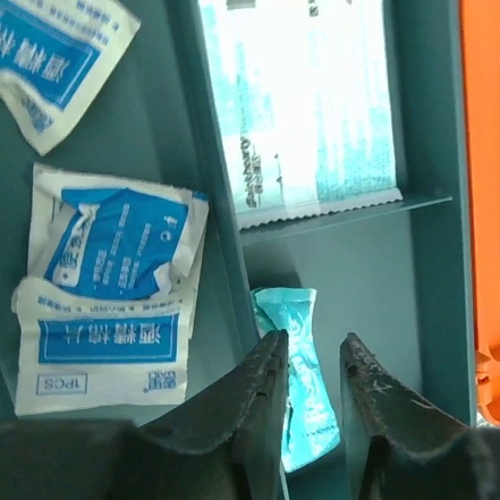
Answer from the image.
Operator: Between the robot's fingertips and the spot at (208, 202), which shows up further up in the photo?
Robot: the spot at (208, 202)
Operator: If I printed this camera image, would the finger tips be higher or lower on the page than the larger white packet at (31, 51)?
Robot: lower
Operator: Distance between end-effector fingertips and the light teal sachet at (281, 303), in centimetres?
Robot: 2.1
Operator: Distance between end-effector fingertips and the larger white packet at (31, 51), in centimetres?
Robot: 10.9
